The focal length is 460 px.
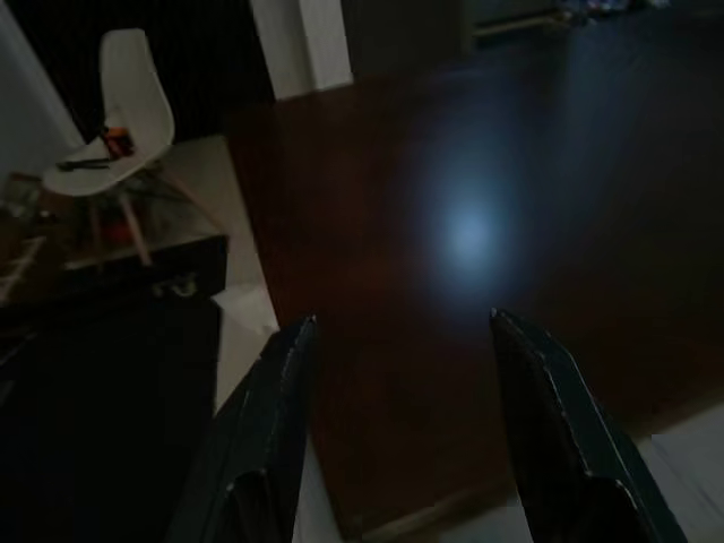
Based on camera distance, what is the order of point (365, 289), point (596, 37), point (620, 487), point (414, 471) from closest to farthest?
point (620, 487)
point (414, 471)
point (365, 289)
point (596, 37)

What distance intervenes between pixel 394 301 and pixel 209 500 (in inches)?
9.89

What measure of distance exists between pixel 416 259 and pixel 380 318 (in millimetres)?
59

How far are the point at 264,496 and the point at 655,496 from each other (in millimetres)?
54

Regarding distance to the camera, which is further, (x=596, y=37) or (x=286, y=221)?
(x=596, y=37)

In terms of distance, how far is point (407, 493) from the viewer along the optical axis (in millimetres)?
218

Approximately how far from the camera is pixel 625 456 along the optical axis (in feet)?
0.224

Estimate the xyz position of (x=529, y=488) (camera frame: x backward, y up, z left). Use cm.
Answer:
(-8.5, -3.9, -2.8)

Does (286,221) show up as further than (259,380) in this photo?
Yes

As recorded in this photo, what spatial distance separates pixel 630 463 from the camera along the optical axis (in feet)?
0.221

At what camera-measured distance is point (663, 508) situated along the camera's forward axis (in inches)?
2.47

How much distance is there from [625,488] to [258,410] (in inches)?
2.15

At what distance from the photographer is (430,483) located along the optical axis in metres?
0.219

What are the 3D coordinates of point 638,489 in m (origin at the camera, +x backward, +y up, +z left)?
(-0.064, -0.029, -0.036)

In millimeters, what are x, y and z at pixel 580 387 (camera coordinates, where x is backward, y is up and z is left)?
(-78, -19, -35)

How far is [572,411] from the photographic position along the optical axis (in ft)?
0.243

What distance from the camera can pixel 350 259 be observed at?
1.155 ft

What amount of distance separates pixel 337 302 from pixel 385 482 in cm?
13.0

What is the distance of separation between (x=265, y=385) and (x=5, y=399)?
1.338 metres

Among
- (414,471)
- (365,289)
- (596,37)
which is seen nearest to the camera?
(414,471)

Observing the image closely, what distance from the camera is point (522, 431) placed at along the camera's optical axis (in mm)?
89

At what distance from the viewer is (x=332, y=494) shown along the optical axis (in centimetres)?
22.0
